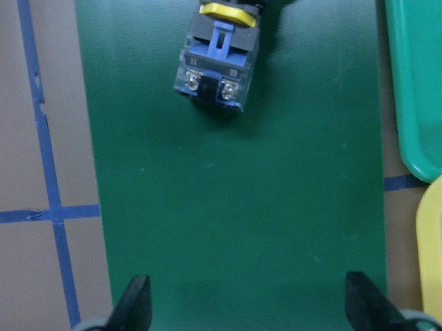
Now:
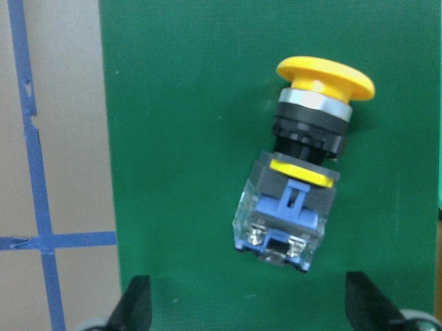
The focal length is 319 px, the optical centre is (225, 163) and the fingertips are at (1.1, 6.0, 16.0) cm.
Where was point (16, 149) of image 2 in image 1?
[29, 134]
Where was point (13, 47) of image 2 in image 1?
[23, 45]
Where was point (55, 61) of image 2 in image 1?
[58, 54]
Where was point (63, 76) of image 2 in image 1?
[65, 67]
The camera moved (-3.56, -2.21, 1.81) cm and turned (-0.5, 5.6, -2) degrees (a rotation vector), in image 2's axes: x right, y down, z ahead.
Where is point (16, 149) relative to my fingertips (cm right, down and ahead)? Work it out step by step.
In image 1: (29, 134)
Lens distortion: small
With the camera's turn undone = (29, 134) rotated by (0.5, -5.6, 2) degrees = (-16, 121)
Parallax in x = -16 − 16 = -32 px
Pixels from centre = -16 − 225 = -241 px
Depth = (focal length × move right − pixels from centre × move ahead) ÷ parallax = (319 × (-3.56) − (-241) × 1.81) ÷ (-32) = (-1135.64 − (-436.21)) ÷ (-32) = -699.43 ÷ (-32) = 21.9 cm
Right of the camera = (x − centre x) × depth ÷ focal length = (16 − 225) × 21.9 ÷ 319 = -14.3 cm
Down from the camera = (y − centre y) × depth ÷ focal length = (149 − 163) × 21.9 ÷ 319 = -1.0 cm
Offset = (right, down, depth) − fingertips = (-14.3, -1.0, 21.9) − (1.1, 6.0, 16.0) = (-15.4, -7.0, 5.9) cm
Between the fingers? no
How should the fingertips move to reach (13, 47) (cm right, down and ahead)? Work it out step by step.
In image 1: (23, 45)
Lens distortion: small
With the camera's turn undone = (23, 45) rotated by (0.5, -5.6, 2) degrees = (-20, 25)
Parallax in x = -20 − 13 = -33 px
Pixels from centre = -20 − 225 = -245 px
Depth = (focal length × move right − pixels from centre × move ahead) ÷ parallax = (319 × (-3.56) − (-245) × 1.81) ÷ (-33) = (-1135.64 − (-443.45)) ÷ (-33) = -692.19 ÷ (-33) = 21.0 cm
Right of the camera = (x − centre x) × depth ÷ focal length = (13 − 225) × 21.0 ÷ 319 = -14.0 cm
Down from the camera = (y − centre y) × depth ÷ focal length = (47 − 163) × 21.0 ÷ 319 = -7.6 cm
Offset = (right, down, depth) − fingertips = (-14.0, -7.6, 21.0) − (1.1, 6.0, 16.0) = (-15.1, -13.6, 5.0) cm
Between the fingers? no
